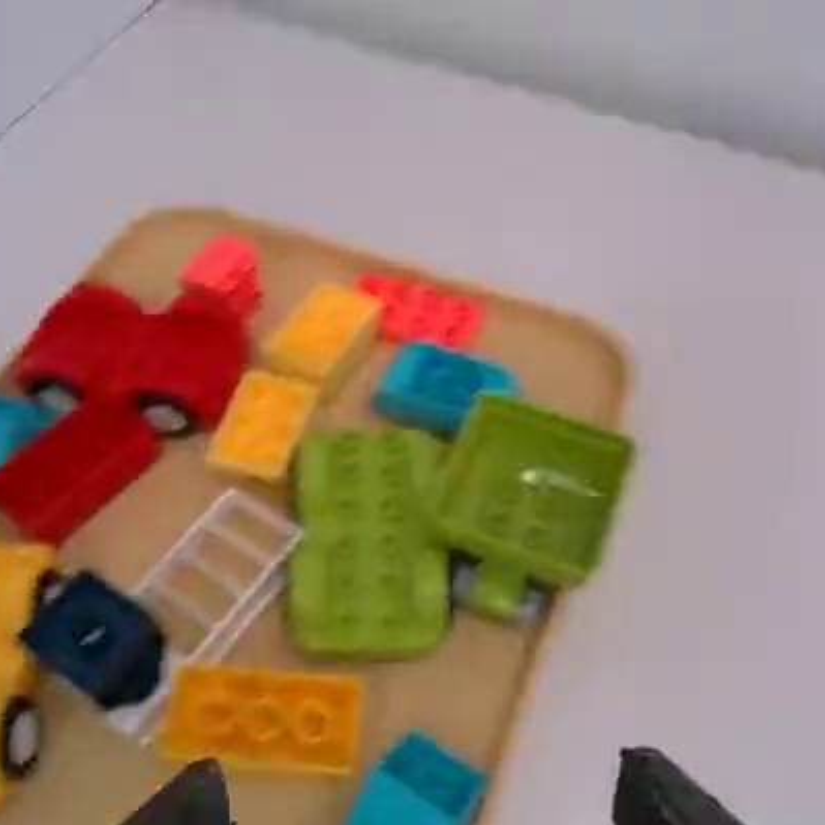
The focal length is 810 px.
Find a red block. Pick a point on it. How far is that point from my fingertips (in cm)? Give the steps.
Where the fingertips would meet: pixel (425, 797), depth ≈ 9.5 cm
Red block: pixel (52, 486), depth ≈ 31.5 cm
Ahead = object depth - fingertip depth = 31.5 - 9.5 = 22.0 cm
Right of the fingertips ≈ -14.5 cm
Down from the fingertips ≈ -4.1 cm
Straight-line distance = sqrt(ahead^2 + right^2 + down^2) = sqrt(22.0^2 + (-14.5)^2 + (-4.1)^2) = 26.7 cm
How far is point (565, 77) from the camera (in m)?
0.52
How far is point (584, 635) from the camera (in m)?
0.31
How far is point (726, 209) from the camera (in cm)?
44.1
